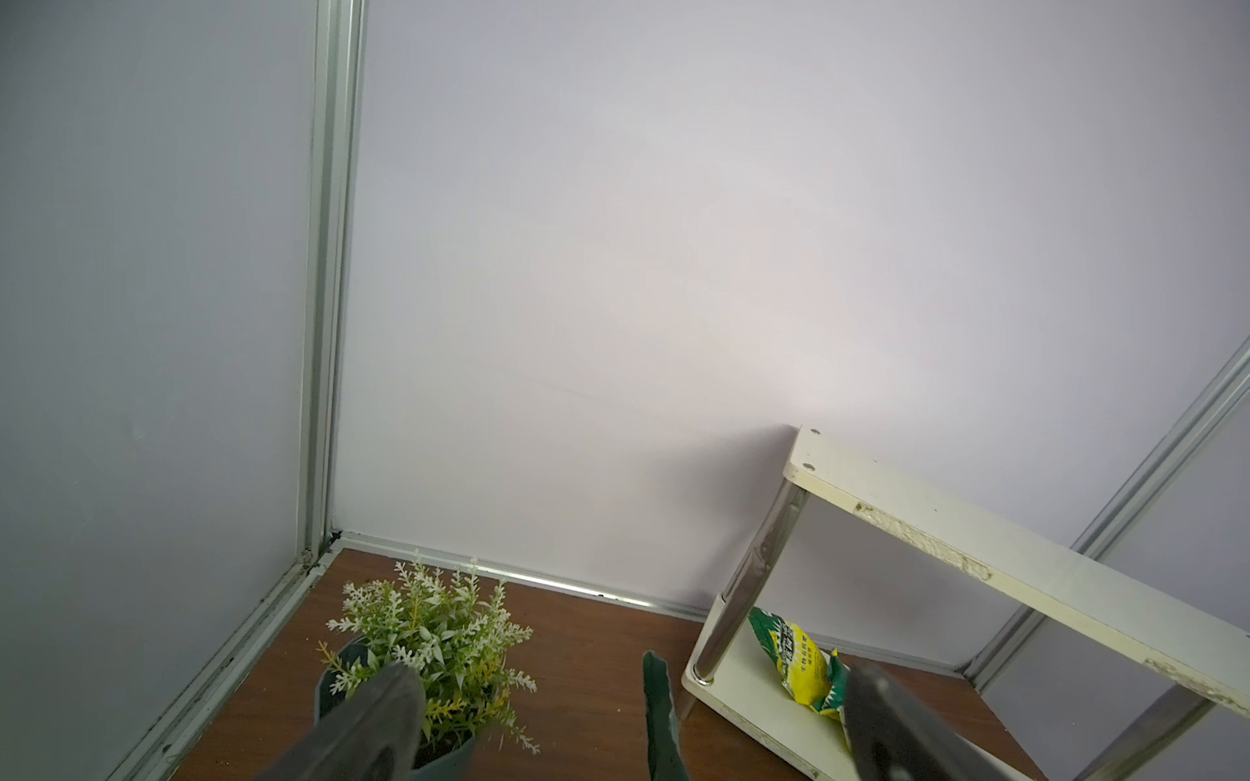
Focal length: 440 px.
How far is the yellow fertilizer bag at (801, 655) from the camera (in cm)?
54.0
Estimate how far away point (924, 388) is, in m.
0.603
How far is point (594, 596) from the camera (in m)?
0.672
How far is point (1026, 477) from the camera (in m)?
0.663
